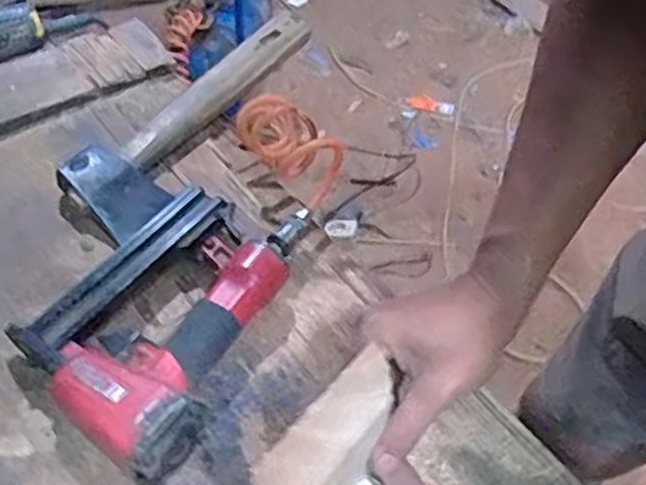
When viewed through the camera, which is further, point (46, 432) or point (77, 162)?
point (77, 162)

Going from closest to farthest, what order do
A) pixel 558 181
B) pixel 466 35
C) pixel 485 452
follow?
pixel 558 181
pixel 485 452
pixel 466 35

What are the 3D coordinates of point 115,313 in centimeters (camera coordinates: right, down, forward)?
(-16.9, 5.7, 60.4)

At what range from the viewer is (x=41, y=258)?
2.104 ft

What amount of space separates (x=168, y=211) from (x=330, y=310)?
167 millimetres

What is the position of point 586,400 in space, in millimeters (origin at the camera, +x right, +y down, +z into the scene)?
(234, 140, 671)

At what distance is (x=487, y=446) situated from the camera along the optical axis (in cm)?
55.9

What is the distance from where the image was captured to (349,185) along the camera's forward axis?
168.8cm

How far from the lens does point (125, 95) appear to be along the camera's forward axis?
78.4 cm

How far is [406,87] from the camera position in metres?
2.23

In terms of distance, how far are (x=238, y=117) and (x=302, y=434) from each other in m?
0.45

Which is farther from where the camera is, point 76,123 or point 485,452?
point 76,123

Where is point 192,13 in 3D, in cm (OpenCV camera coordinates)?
(-30.3, -53.3, 170.7)

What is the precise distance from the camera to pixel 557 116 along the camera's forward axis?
44.1 centimetres

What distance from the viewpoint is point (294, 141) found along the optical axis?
718mm

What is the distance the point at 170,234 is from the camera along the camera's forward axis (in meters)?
0.63

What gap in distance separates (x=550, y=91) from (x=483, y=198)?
136.0 centimetres

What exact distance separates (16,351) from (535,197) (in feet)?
1.32

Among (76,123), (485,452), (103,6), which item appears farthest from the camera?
(103,6)

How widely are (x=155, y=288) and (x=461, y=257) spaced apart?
1.09 meters

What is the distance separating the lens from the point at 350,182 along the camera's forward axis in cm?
169.8

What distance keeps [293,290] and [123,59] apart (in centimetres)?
35.6

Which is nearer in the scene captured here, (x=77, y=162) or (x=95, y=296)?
(x=95, y=296)
